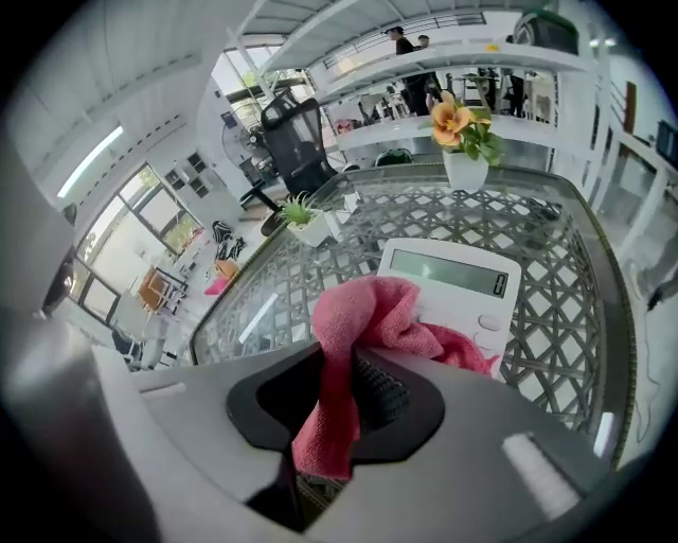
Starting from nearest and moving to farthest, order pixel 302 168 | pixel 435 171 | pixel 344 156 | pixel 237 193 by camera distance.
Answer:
1. pixel 435 171
2. pixel 302 168
3. pixel 344 156
4. pixel 237 193

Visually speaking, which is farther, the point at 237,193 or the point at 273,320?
the point at 237,193

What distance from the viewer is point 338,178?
463 mm

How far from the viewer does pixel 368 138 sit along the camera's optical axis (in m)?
0.866

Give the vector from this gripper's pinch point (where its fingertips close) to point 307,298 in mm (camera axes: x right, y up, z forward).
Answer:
(-40, 5, 114)

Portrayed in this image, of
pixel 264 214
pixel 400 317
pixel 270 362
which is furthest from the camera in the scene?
pixel 264 214

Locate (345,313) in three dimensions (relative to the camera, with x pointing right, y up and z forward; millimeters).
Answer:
(3, -31, 98)

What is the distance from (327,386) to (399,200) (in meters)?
0.309

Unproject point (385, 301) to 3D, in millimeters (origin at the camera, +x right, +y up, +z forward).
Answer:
(31, -25, 106)

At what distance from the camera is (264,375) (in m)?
0.063

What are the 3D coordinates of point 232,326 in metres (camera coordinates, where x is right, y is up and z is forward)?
(-0.190, -0.108, 0.239)

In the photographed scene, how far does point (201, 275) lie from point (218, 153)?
2638 mm

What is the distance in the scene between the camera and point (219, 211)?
287.8 centimetres

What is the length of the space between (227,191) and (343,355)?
13.503 ft

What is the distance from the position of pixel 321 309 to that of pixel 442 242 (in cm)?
11.1

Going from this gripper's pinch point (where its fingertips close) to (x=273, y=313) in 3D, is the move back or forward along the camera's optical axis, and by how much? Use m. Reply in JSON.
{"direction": "forward", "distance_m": 0.119}

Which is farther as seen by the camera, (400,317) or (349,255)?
(349,255)

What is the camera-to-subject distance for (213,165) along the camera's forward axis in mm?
2517

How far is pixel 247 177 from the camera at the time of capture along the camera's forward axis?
3.170 m

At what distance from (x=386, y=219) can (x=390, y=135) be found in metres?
0.897

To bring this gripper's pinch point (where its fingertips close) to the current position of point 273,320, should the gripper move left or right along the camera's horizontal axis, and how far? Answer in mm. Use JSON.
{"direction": "left", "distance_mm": 91}

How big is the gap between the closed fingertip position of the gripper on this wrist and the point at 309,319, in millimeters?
98

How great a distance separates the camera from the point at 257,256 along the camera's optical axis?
0.343 metres

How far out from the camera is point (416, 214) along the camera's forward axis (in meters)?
0.243

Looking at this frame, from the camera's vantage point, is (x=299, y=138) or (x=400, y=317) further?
(x=299, y=138)

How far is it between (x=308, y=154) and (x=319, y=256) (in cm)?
96.7

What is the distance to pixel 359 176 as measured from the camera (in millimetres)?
424
